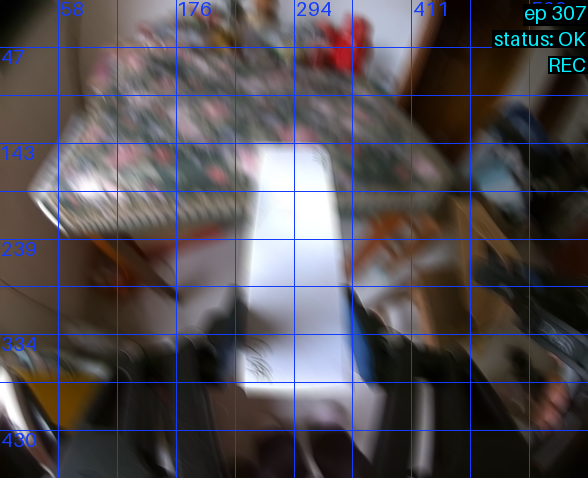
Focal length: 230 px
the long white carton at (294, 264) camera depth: 0.11 metres
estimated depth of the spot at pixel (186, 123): 0.29 metres
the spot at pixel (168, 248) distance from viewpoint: 0.87 metres
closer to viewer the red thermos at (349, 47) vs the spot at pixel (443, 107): The red thermos at (349, 47)
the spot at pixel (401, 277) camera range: 1.02 metres
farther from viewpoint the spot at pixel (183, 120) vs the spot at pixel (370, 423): The spot at pixel (370, 423)
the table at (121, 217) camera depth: 0.28 metres
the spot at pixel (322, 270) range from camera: 0.11 metres
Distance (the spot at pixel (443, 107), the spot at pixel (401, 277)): 1.40 metres
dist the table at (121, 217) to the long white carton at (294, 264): 0.33 metres
